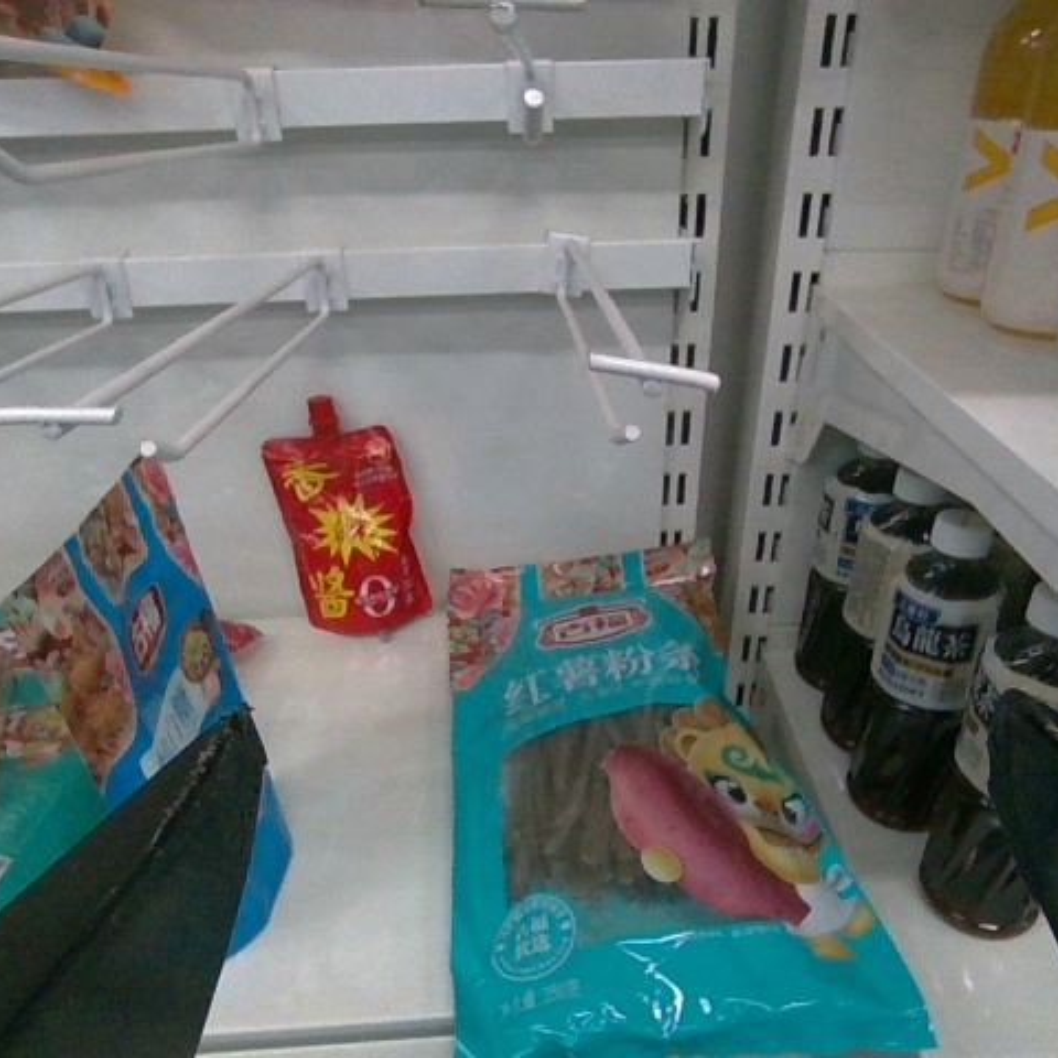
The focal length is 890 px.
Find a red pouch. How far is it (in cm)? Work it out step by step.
Location: (344, 530)
Edges: (314, 398), (381, 631)
Span in pixels = √((381 − 314)² + (631 − 398)²) = 242 px
Actual span ≈ 17.8 cm
Distance = focal length × actual span / span in pixels = 890 × 17.8 / 242 = 65.5 cm
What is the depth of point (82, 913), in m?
0.069
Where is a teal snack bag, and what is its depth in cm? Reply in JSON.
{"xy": [664, 829], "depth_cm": 43.7}
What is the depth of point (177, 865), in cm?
7.8
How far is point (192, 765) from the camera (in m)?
0.086
